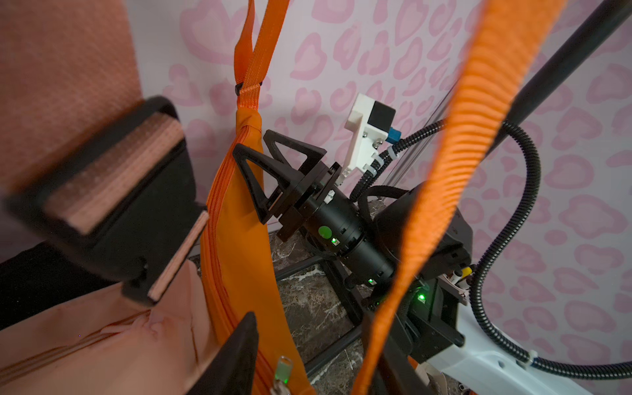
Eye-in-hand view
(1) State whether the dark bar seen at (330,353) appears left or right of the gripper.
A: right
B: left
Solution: A
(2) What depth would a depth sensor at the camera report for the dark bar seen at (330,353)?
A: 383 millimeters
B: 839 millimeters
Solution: A
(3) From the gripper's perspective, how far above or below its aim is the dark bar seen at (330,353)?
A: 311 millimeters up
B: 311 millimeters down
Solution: B
